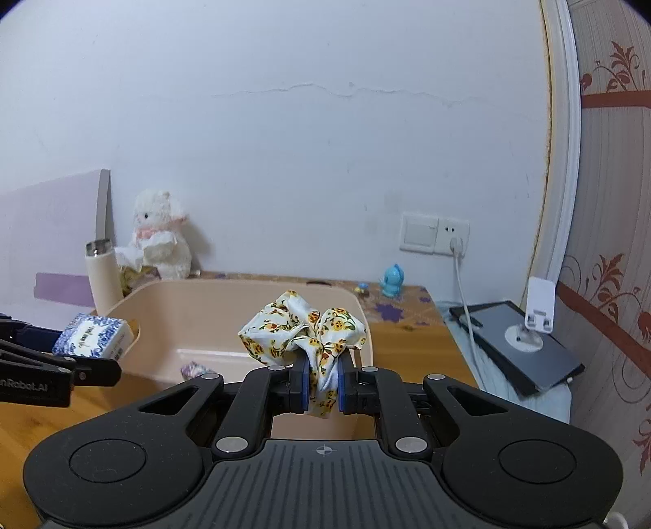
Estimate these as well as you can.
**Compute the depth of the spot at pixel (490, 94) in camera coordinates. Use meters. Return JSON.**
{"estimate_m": 0.527}

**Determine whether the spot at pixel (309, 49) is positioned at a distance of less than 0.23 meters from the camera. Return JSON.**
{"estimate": false}

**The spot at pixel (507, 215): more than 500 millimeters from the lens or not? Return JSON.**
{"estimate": true}

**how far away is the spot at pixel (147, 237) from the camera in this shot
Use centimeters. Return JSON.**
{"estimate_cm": 59.0}

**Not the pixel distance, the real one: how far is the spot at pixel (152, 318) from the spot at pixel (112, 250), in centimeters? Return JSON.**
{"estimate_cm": 19.6}

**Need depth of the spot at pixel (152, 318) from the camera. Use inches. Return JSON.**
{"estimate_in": 14.9}

